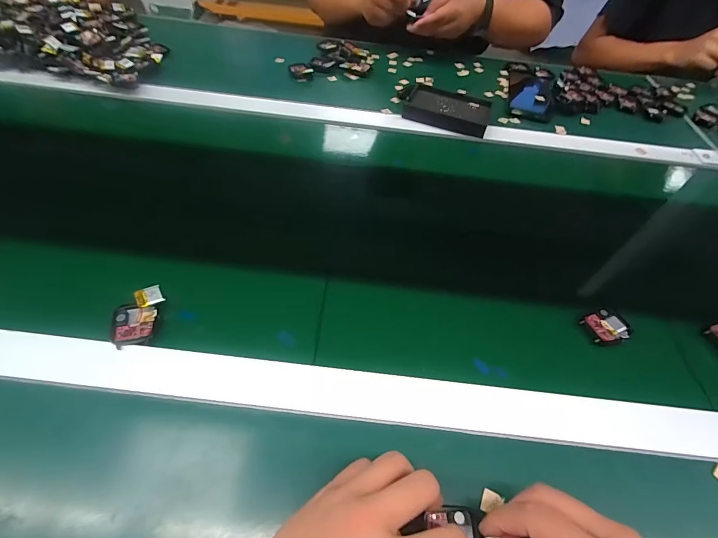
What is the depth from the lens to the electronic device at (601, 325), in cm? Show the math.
Edge pixels: (579, 324), (629, 324)
Real span across the line of sight ≈ 5.1 cm
Apparent span = 629 - 579 = 50 px
Focal length ≈ 350 px
Distance = focal length × real span / apparent span = 350 × 5.1 / 50 = 35.7 cm
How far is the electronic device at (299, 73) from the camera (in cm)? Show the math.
Edge pixels: (288, 72), (314, 72)
Real span across the line of sight ≈ 4.7 cm
Apparent span = 314 - 288 = 26 px
Distance = focal length × real span / apparent span = 350 × 4.7 / 26 = 63.3 cm
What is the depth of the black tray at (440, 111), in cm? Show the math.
Edge pixels: (404, 99), (488, 122)
Real span across the line of sight ≈ 14.9 cm
Apparent span = √((488 - 404)² + (122 - 99)²) = 87 px
Distance = focal length × real span / apparent span = 350 × 14.9 / 87 = 59.9 cm
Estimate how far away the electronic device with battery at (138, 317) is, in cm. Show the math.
Edge pixels: (141, 289), (119, 349)
Real span across the line of sight ≈ 5.9 cm
Apparent span = √((141 - 119)² + (349 - 289)²) = 64 px
Distance = focal length × real span / apparent span = 350 × 5.9 / 64 = 32.3 cm
